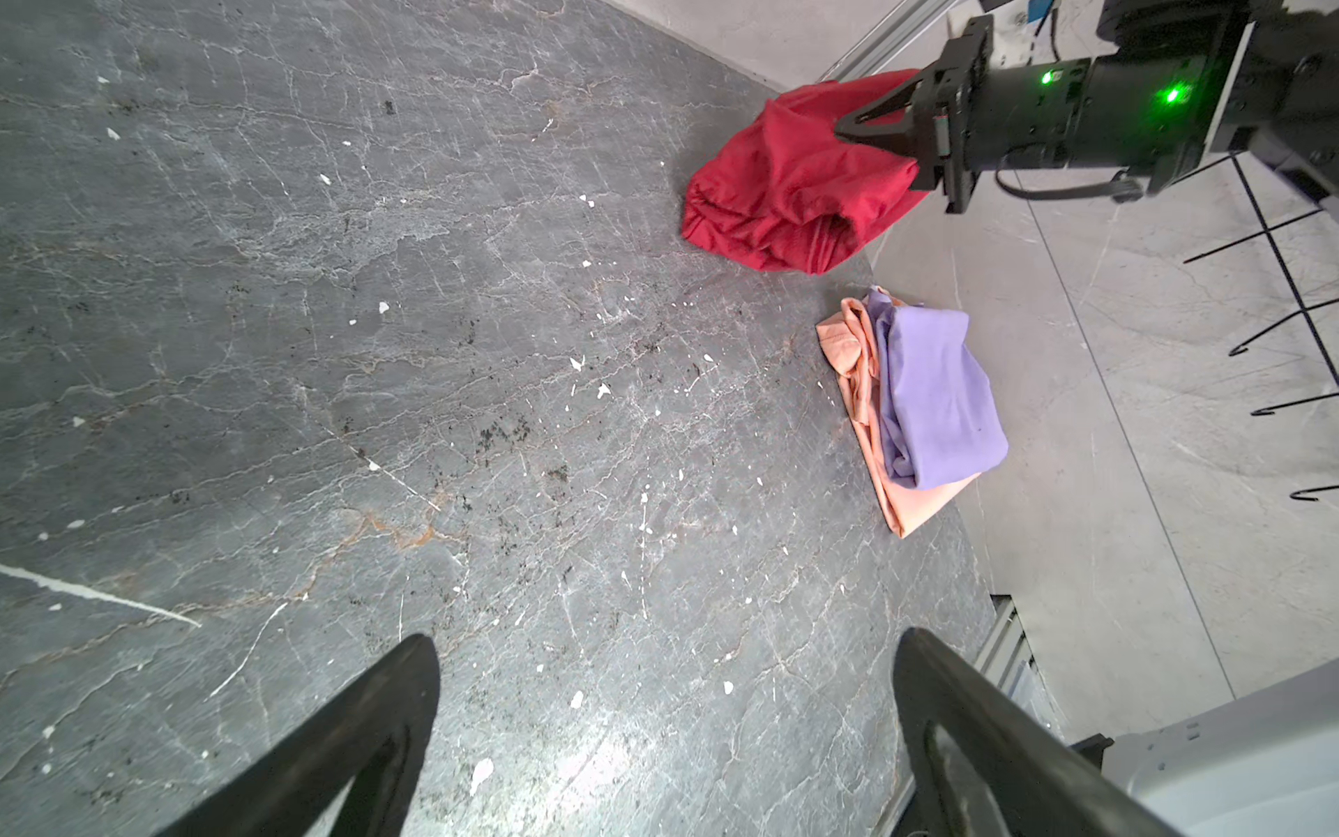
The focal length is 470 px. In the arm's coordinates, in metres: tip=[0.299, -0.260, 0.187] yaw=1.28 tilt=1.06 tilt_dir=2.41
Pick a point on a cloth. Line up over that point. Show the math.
Cloth: pixel (797, 196)
Where the gripper would land: (442, 654)
Offset right in the image ≈ 0.180 m
Offset up in the image ≈ 0.297 m
Image right, in the arm's axes = (cos(yaw), sin(yaw)) = (cos(1.28), sin(1.28)) = (0.287, 0.958)
Image up, in the arm's axes = (-sin(yaw), cos(yaw)) = (-0.958, 0.287)
Move = offset right · image right + offset up · image up = 0.180 · (0.287, 0.958) + 0.297 · (-0.958, 0.287) = (-0.233, 0.258) m
Goal = tip + move = (0.299, -0.260) + (-0.233, 0.258) = (0.066, -0.002) m
Length of the move = √((-0.233)² + 0.258²) = 0.348 m
Lined up already (within 0.02 m)? 0.348 ≥ 0.02, so no
